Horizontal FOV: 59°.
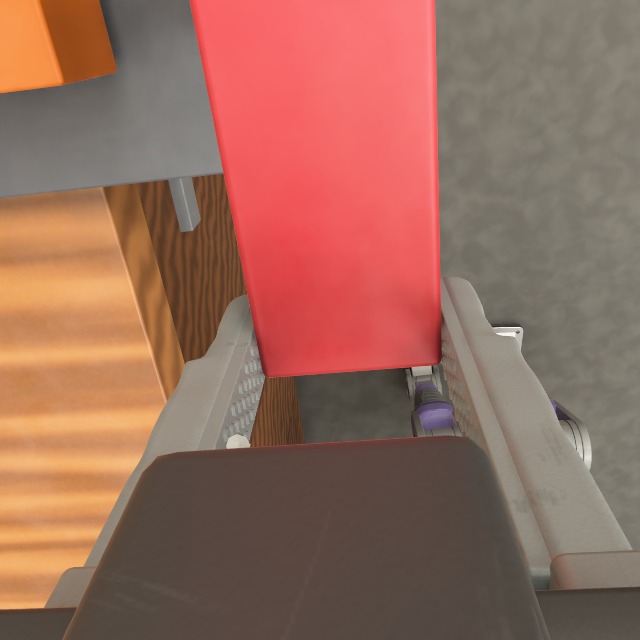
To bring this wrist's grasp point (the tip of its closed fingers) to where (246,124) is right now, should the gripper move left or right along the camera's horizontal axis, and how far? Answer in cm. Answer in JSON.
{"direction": "left", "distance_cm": 2.4}

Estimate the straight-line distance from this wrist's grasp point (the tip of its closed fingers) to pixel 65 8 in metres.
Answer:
0.162

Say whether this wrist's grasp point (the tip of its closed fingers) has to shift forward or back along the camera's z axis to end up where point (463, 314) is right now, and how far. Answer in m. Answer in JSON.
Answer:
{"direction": "back", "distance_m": 0.029}

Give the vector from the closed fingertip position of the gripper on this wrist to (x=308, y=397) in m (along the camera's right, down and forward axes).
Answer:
(-0.039, 0.204, 1.292)

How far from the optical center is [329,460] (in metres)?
0.048

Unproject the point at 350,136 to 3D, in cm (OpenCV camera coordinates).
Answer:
(0.6, -3.8, 11.8)

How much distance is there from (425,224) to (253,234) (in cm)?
3.9

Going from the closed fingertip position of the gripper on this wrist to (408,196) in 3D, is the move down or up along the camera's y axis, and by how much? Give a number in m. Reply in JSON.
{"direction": "up", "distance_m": 0.025}

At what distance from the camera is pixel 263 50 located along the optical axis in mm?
111

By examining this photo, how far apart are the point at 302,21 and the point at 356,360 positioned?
7.8 centimetres

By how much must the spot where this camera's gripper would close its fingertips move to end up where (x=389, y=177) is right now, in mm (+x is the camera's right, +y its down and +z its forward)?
(6, -28, -47)

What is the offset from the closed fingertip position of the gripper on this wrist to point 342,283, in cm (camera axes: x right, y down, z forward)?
(-0.3, -0.6, -3.4)

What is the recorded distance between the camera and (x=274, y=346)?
0.143 meters

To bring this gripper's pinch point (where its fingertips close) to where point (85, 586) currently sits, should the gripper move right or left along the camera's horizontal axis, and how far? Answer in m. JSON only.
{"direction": "left", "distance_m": 0.040}

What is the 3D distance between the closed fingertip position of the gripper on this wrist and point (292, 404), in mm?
1185

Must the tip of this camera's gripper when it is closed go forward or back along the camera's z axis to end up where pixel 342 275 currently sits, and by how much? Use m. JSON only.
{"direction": "back", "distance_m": 0.035}

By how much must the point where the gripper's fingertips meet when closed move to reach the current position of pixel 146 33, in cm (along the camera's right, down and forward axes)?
(-8.8, -12.9, 8.9)

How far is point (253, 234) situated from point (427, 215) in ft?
0.130

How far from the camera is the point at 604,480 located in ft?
5.085

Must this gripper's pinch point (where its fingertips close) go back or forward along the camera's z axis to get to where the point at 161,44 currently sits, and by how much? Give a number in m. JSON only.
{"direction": "forward", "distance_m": 0.091}
